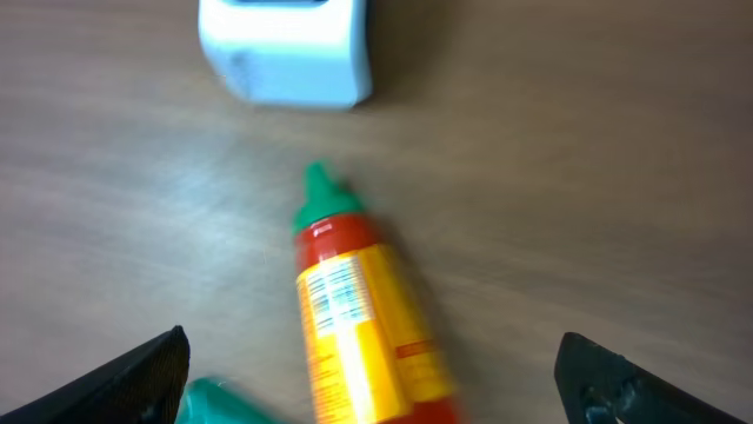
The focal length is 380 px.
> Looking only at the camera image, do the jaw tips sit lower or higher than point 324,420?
higher
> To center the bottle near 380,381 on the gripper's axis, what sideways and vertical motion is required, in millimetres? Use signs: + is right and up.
(3, -66)
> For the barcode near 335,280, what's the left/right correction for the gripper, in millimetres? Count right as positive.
-18
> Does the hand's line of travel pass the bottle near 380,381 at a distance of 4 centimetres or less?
no
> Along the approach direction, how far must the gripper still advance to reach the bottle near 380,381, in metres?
0.05
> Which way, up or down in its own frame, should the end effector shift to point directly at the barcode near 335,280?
down
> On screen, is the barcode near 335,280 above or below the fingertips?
above
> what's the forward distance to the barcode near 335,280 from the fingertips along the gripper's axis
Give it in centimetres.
8
